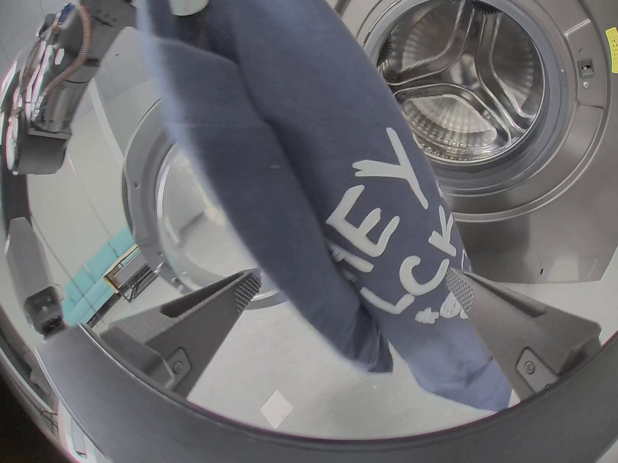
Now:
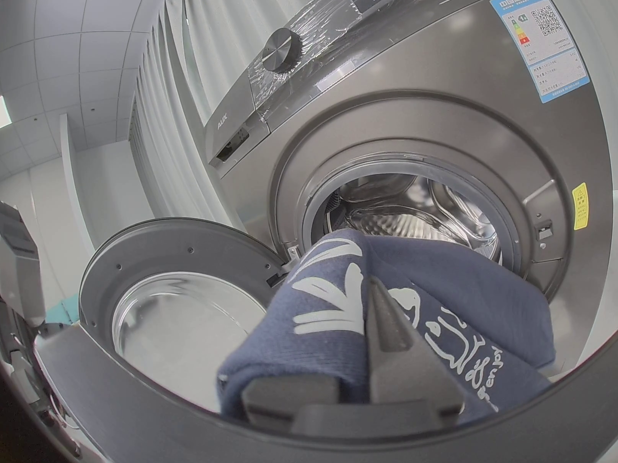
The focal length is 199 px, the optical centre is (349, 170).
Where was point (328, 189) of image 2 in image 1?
[389, 17]
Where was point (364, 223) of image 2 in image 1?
[407, 110]
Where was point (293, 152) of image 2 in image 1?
out of view
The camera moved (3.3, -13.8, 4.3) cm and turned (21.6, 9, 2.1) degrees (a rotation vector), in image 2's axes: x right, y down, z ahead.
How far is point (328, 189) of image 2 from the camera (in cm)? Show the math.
In image 1: (389, 17)
Lens distortion: too large to triangulate
Estimated depth ≈ 26.6 cm
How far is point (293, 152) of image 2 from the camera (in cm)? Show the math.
In image 1: out of view, so can't triangulate
Estimated depth ≈ 27.8 cm
